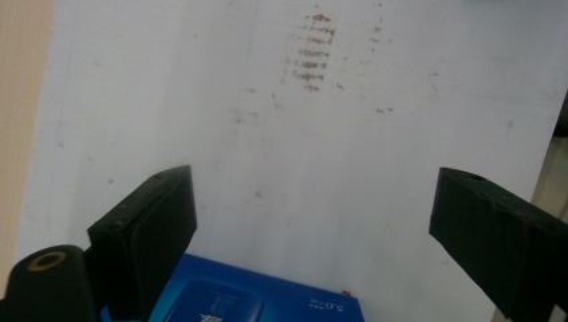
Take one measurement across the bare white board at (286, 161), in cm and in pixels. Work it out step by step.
Actual span ≈ 49.9 cm
Opposite edges: (32, 161), (541, 161)
Span in the image = 541 − 32 = 509 px
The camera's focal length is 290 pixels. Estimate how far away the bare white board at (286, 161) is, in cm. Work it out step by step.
Depth = focal length × actual span / span in the image = 290 × 49.9 / 509 = 28.4 cm
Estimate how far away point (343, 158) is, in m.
0.278
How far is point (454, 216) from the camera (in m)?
0.081
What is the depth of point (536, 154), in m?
0.267
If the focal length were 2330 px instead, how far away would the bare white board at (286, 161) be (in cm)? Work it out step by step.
Depth = focal length × actual span / span in the image = 2330 × 49.9 / 509 = 228.4 cm
